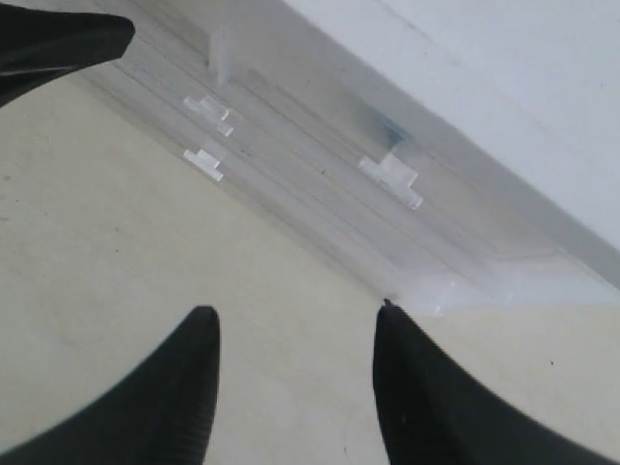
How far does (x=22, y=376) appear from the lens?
331mm

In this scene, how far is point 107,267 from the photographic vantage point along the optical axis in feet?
1.148

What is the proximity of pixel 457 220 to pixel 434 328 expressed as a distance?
0.608ft

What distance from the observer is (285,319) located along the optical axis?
1.207 ft

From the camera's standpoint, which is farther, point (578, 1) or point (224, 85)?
point (224, 85)

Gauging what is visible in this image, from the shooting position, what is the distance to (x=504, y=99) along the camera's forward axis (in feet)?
0.504

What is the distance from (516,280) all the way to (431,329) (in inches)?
6.22

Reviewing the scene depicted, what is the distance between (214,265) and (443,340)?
17.9 cm

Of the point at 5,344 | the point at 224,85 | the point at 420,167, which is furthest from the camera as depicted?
the point at 5,344

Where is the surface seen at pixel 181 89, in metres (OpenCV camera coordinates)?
(-0.068, -0.076, 0.266)

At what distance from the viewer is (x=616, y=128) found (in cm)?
16.1

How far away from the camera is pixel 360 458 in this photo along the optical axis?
364mm

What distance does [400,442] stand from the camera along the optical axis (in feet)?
0.323

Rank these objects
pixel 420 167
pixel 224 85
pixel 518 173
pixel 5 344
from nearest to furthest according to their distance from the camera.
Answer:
pixel 518 173, pixel 420 167, pixel 224 85, pixel 5 344

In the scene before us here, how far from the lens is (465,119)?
0.150 metres

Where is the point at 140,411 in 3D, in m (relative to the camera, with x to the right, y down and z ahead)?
(-0.025, 0.026, 0.077)

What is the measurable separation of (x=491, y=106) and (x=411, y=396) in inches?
3.87

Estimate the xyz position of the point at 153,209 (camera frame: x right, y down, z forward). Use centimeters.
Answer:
(-11.2, -1.7, 36.3)

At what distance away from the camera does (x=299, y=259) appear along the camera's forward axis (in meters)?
0.376

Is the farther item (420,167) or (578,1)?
(420,167)

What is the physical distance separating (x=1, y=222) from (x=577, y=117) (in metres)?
0.343

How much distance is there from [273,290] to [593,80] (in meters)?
0.254
